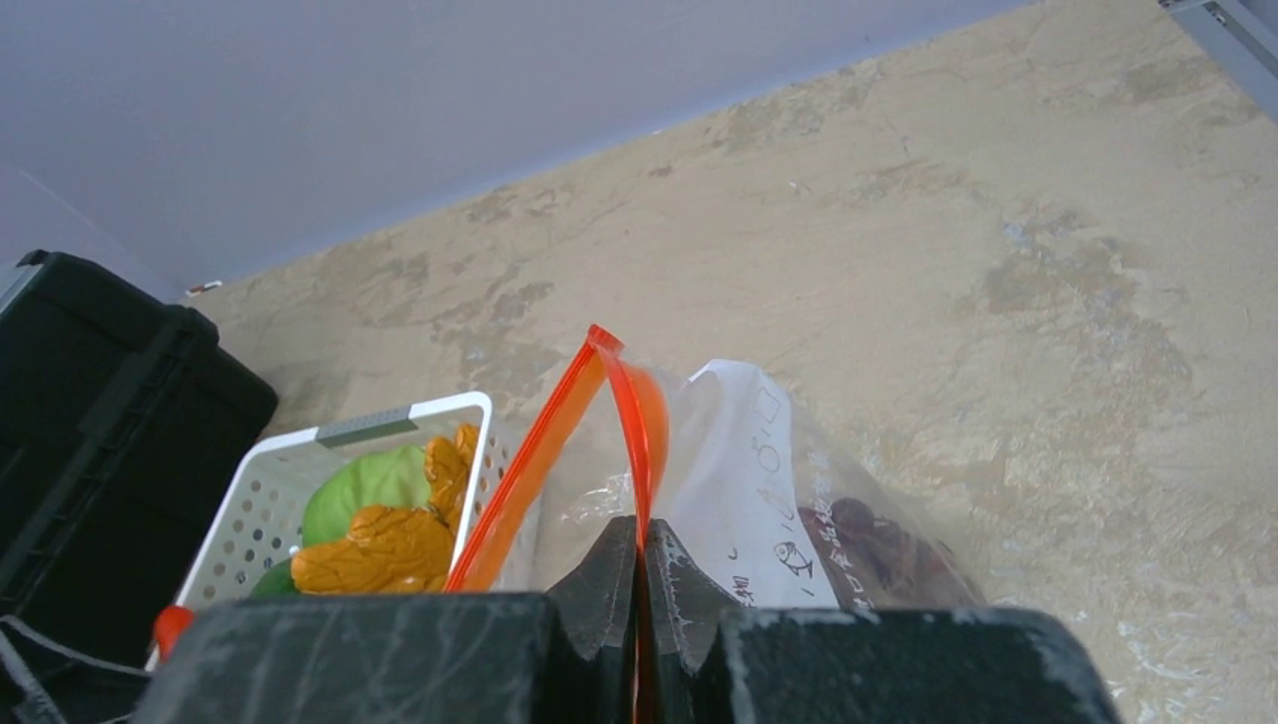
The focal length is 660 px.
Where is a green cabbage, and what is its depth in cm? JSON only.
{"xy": [383, 475], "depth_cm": 38.6}
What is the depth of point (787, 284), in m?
0.468
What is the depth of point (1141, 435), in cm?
32.1
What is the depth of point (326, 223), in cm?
79.3
